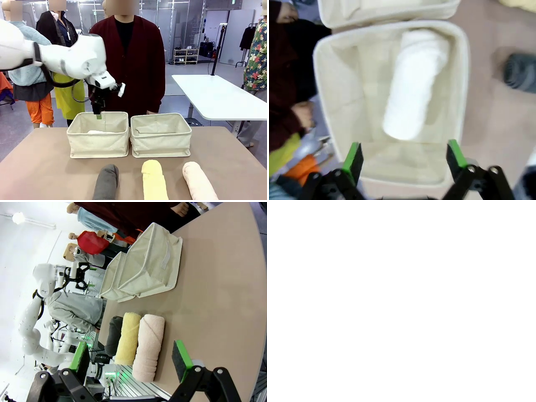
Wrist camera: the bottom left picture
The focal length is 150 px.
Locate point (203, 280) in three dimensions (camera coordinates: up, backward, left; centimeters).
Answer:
(6.8, -38.3, -19.3)

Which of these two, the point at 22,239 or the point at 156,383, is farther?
the point at 22,239

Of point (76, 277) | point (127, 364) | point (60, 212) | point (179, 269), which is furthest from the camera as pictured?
point (60, 212)

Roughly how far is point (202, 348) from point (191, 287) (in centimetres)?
18.3

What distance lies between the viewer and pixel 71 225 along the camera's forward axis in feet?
13.428

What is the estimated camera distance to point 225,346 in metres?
0.274

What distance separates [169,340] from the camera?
0.448m

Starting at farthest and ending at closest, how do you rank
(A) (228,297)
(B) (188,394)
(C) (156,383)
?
1. (C) (156,383)
2. (A) (228,297)
3. (B) (188,394)

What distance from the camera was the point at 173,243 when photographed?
21.02 inches

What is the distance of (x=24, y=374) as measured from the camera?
3211 millimetres

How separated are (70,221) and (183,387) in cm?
508.5

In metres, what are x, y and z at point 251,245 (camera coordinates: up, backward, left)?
(0.141, -0.256, -0.275)

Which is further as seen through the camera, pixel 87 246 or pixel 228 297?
pixel 87 246

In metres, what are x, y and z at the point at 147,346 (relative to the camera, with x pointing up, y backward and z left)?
(-0.124, -0.449, -0.041)

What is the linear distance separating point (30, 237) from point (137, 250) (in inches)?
203.21

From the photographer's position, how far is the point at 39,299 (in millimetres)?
723

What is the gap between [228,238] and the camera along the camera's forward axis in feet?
1.062

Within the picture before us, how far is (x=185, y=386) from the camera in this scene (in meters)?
0.078

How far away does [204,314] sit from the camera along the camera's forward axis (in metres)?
0.354

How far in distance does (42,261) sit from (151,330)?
4983 mm

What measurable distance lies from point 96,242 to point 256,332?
3.416 meters

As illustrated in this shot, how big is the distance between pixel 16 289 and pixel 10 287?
24.3cm

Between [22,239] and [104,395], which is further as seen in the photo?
[22,239]
